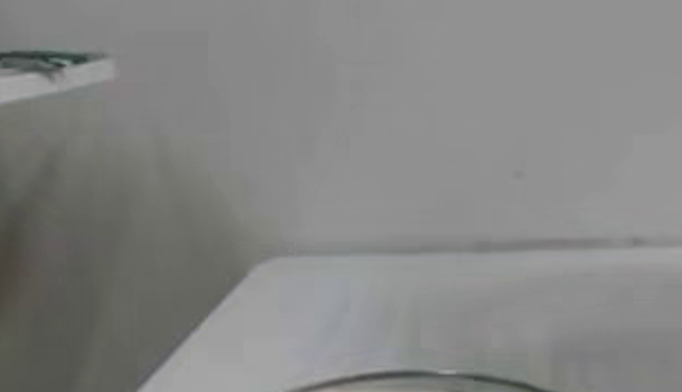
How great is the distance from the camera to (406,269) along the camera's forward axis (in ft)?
2.15

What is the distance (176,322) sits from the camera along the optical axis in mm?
785

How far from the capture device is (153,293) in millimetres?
783

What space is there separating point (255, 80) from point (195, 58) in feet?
0.20

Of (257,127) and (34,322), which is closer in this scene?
(257,127)

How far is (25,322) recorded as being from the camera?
0.83 m

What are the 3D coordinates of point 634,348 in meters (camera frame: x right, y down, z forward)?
(0.194, 0.101, 0.468)

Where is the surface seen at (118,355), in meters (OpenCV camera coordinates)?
(-0.251, 0.180, 0.811)

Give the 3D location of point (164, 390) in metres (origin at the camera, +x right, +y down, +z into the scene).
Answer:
(-0.117, 0.130, 0.477)

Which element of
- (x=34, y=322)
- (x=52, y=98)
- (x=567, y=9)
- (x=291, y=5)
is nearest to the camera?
(x=567, y=9)

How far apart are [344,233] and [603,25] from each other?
299 mm

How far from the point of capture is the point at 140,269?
0.78 meters

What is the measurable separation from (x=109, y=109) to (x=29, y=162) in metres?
0.11

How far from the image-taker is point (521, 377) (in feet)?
1.47

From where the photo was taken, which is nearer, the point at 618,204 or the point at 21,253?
the point at 618,204

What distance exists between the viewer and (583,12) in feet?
2.04

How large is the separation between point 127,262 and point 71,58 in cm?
27.9

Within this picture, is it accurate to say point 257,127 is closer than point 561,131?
No

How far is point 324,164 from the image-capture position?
70.8 centimetres

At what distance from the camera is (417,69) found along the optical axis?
0.67 m

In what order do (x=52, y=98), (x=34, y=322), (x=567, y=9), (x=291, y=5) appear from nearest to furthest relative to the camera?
1. (x=567, y=9)
2. (x=291, y=5)
3. (x=52, y=98)
4. (x=34, y=322)

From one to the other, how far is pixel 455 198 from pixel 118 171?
345 millimetres

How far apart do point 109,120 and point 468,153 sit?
14.19 inches
